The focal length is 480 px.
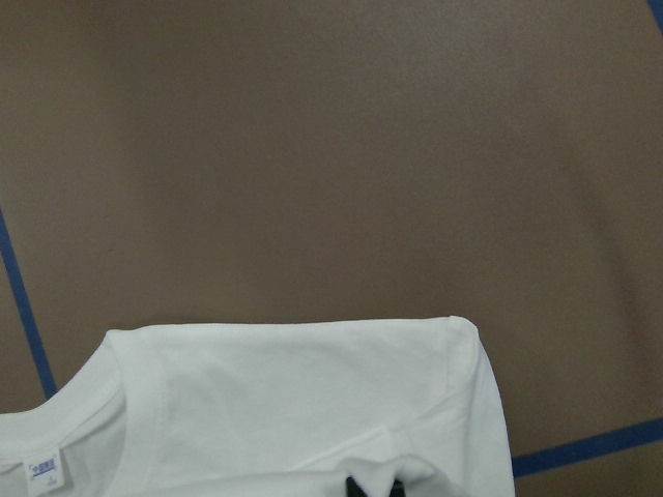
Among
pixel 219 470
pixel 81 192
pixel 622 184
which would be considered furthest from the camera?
pixel 81 192

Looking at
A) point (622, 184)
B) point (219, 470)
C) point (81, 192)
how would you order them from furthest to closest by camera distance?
point (81, 192), point (219, 470), point (622, 184)

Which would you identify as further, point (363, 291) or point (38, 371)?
point (38, 371)

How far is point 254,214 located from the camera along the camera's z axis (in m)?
0.27

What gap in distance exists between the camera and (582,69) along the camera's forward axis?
232mm

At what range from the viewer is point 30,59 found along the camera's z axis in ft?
1.01

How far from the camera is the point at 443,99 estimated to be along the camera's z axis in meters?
0.25

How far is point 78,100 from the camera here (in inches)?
11.75

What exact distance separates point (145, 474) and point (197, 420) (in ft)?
0.15

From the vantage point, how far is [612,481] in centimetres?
22.6

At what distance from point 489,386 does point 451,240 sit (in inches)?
2.96

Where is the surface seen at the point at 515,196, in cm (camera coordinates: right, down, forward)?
(9.1, -2.5, 23.8)

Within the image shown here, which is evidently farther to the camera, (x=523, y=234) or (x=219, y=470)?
(x=219, y=470)

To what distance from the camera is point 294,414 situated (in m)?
0.26

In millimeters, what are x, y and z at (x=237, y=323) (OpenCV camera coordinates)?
(-54, 43, 271)

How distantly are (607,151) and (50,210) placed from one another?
1.048ft

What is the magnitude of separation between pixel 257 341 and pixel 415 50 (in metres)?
0.18

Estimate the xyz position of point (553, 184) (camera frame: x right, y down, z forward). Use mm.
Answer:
(108, -30, 234)

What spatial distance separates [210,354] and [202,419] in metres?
0.04

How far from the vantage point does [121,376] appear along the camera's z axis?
28.4 centimetres

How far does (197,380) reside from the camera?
273 mm

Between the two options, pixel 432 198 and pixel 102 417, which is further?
pixel 102 417

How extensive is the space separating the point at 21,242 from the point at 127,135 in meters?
0.10
